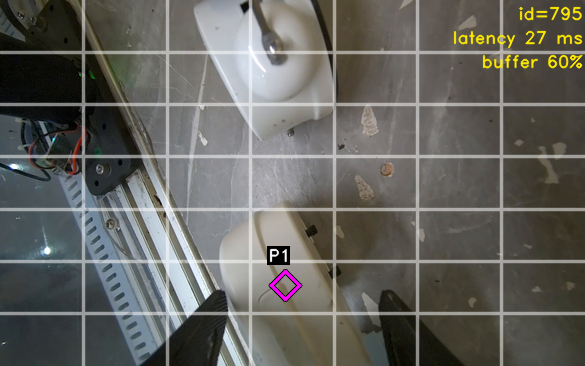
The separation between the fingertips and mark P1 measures 18 millimetres.
